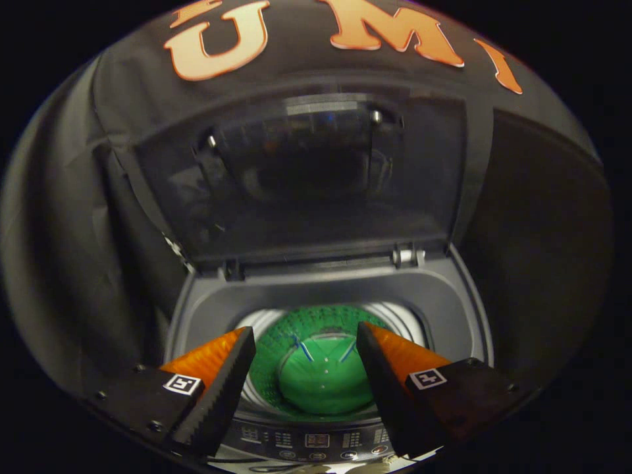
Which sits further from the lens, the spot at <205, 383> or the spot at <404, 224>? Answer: spot at <404, 224>
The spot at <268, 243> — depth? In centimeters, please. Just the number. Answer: 27.5
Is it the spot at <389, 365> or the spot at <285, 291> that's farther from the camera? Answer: spot at <285, 291>
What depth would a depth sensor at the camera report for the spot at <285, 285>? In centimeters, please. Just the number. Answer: 25.5
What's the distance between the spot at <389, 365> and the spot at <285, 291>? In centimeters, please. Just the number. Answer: 19.2
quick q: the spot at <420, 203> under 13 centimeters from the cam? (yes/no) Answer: no
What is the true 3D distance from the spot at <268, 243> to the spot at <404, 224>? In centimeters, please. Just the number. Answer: 17.5
